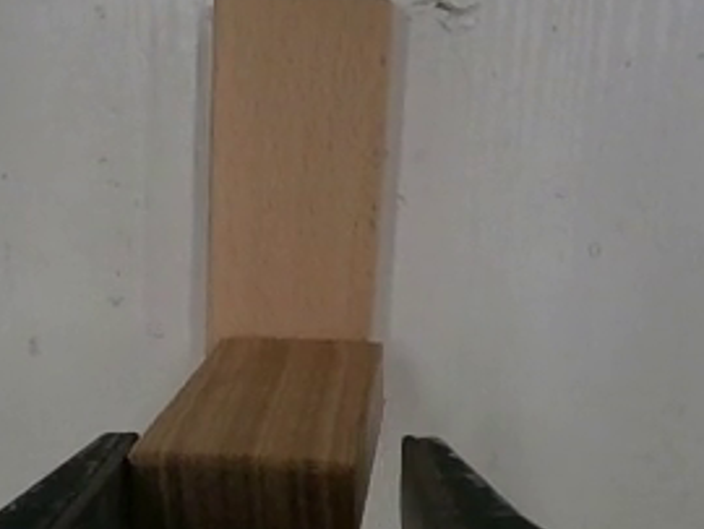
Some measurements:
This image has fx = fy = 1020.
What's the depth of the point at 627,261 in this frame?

The camera is 7.5 inches from the point at 627,261.

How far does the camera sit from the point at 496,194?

The camera is 7.5 inches from the point at 496,194.

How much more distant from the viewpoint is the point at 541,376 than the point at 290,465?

2.7 inches more distance.

